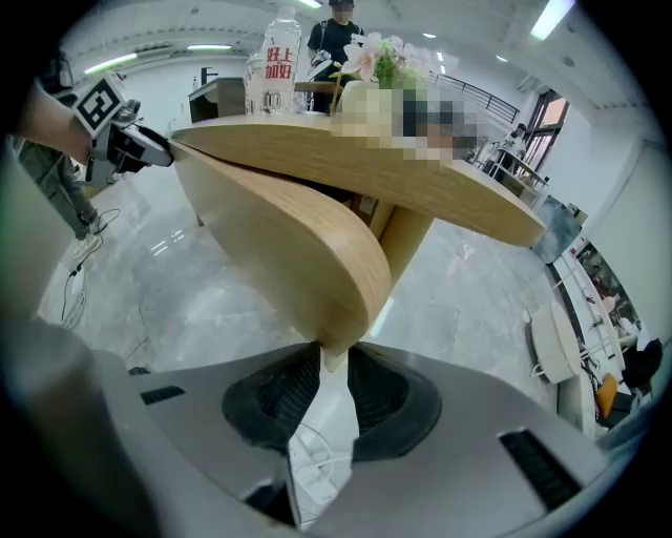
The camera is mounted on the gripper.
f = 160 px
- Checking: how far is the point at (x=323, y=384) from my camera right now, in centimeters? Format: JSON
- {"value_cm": 34.8}
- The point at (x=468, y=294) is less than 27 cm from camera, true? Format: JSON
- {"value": false}
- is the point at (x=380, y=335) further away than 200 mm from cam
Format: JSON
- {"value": true}
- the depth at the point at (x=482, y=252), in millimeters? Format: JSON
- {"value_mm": 893}
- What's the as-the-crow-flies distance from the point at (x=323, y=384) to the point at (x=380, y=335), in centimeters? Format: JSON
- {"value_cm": 21.2}
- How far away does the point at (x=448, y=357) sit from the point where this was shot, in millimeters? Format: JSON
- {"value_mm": 420}
